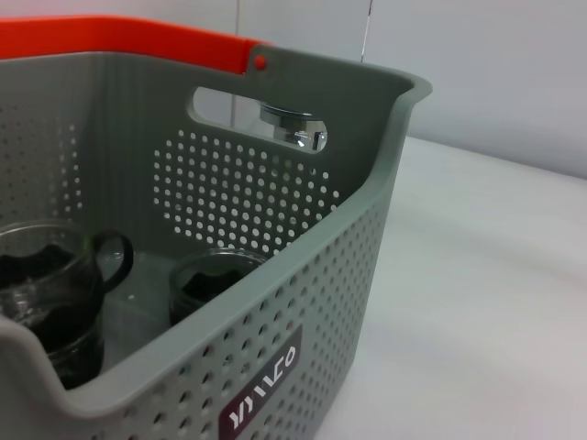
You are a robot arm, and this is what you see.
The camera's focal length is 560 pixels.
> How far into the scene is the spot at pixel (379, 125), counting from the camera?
13.4 in
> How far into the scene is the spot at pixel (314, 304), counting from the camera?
9.4 in
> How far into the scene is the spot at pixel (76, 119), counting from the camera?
16.1 in
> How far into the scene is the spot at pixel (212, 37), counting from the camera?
15.2 in
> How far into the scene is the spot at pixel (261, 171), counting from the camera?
15.9 in
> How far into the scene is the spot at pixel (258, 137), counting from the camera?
15.7 in
